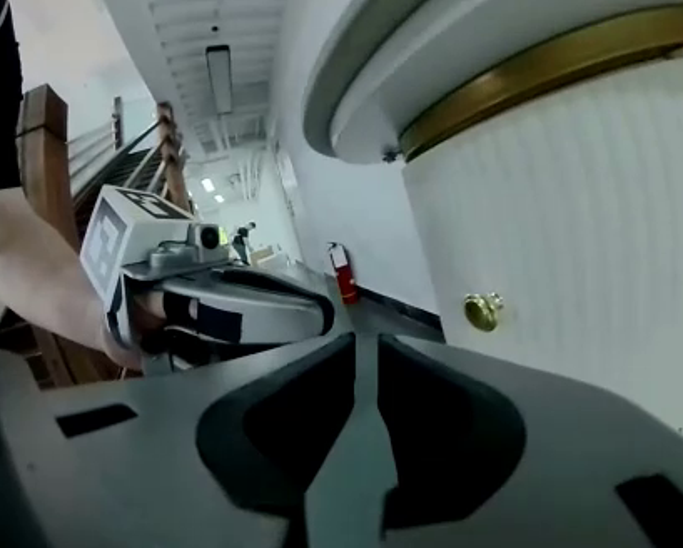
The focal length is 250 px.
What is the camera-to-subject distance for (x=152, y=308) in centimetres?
15.4

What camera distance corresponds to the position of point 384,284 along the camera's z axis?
1.584m

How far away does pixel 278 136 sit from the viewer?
2828 millimetres

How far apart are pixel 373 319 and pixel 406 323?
253mm

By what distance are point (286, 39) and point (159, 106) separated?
1510 mm

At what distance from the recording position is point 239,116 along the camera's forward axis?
2.917 meters

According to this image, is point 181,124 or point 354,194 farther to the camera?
point 181,124

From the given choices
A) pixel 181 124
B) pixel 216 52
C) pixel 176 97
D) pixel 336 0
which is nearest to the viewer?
pixel 336 0

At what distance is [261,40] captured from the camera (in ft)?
5.637

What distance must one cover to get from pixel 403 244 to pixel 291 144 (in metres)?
1.914

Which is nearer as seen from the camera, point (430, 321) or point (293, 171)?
point (430, 321)

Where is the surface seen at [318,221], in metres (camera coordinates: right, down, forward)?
(-0.233, -0.504, 2.406)

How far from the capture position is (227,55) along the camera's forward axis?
4.929ft

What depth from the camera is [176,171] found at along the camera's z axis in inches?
85.24

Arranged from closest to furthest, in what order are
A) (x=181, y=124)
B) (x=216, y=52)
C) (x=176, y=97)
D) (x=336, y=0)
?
(x=336, y=0)
(x=216, y=52)
(x=176, y=97)
(x=181, y=124)

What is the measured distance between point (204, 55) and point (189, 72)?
0.971ft

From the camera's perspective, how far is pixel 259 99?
2.717 meters

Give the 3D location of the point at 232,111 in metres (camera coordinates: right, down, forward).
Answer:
(-1.342, -1.844, 2.467)

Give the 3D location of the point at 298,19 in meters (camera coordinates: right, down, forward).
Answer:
(-0.368, -1.758, 1.209)

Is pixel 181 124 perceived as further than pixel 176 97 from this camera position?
Yes

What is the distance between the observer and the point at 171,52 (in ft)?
4.893

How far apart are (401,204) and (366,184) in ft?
1.012

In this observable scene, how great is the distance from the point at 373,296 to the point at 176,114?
9.590 ft
